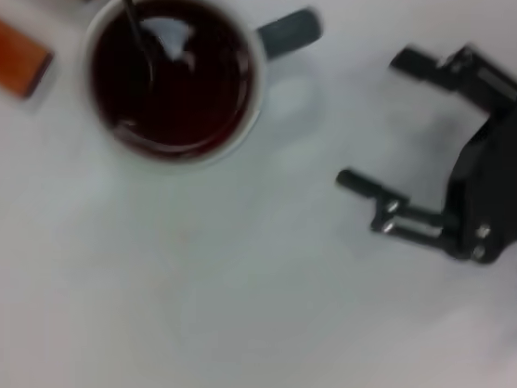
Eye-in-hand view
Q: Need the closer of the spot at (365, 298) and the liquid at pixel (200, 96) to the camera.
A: the liquid at pixel (200, 96)
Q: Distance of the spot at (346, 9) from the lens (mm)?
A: 324 mm
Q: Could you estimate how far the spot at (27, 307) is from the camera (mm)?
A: 335 mm
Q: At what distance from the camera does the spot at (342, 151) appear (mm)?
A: 339 mm
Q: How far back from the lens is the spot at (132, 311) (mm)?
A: 342 mm
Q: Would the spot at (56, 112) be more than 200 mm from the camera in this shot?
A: yes
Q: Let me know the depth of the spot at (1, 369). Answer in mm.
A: 340 mm
